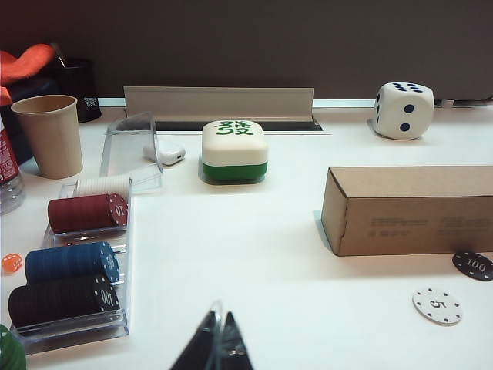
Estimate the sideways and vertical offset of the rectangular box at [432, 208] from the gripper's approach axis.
right 17.3 cm, down 9.7 cm
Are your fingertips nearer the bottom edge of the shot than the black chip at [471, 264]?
yes
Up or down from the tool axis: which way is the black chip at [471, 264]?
down
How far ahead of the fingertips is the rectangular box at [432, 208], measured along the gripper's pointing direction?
approximately 21.1 cm
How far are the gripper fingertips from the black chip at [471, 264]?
approximately 32.9 cm
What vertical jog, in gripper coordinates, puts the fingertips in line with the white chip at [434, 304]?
down 14.9 cm
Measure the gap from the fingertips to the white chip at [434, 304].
approximately 26.2 cm
